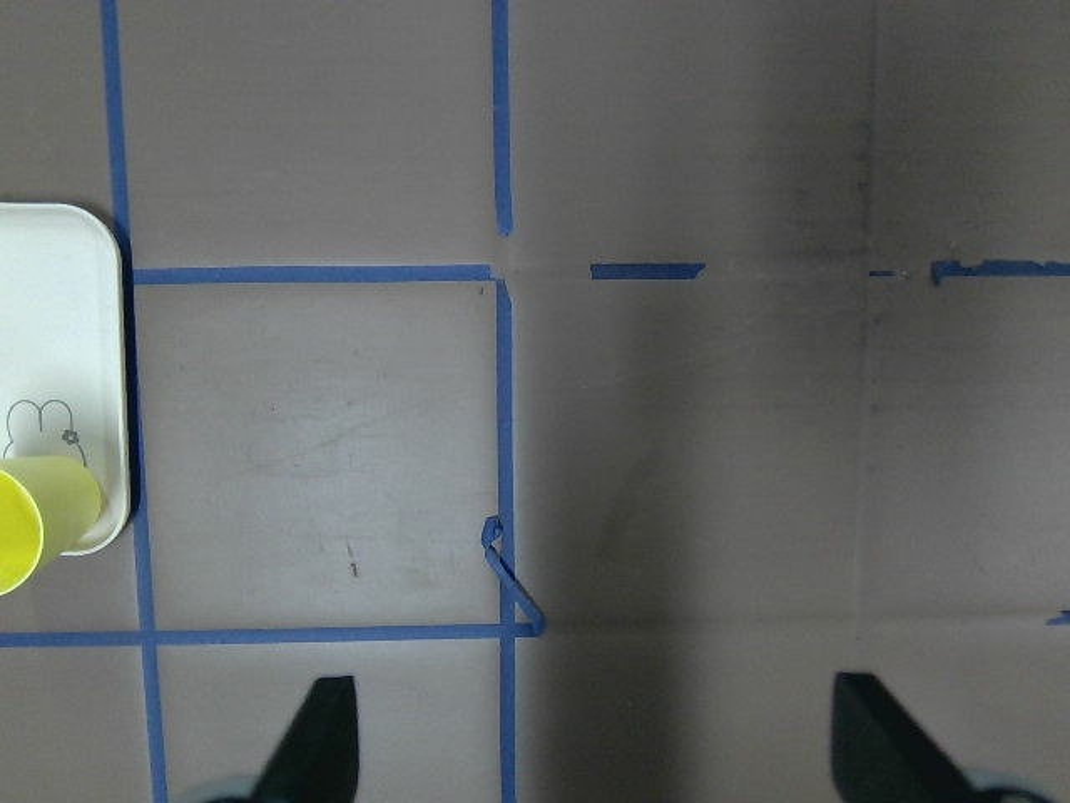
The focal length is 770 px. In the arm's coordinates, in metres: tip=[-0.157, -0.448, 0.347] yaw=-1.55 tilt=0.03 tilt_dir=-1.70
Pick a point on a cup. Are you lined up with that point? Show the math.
Cup: at (50, 494)
Where the gripper would land: (544, 433)
Offset right in the image ≈ -0.284 m
Offset up in the image ≈ -0.021 m
Image right, in the arm's axes = (cos(yaw), sin(yaw)) = (cos(-1.55), sin(-1.55)) = (0.021, -1.000)
Image up, in the arm's axes = (-sin(yaw), cos(yaw)) = (1.000, 0.021)
Move = offset right × image right + offset up × image up = -0.284 × (0.021, -1.000) + (-0.021) × (1.000, 0.021) = (-0.027, 0.284) m
Target = tip + move = (-0.157, -0.448) + (-0.027, 0.284) = (-0.184, -0.164) m
Length of the move = √((-0.027)² + 0.284²) = 0.285 m
Lined up (within 0.02 m)? 0.285 ≥ 0.02, so no
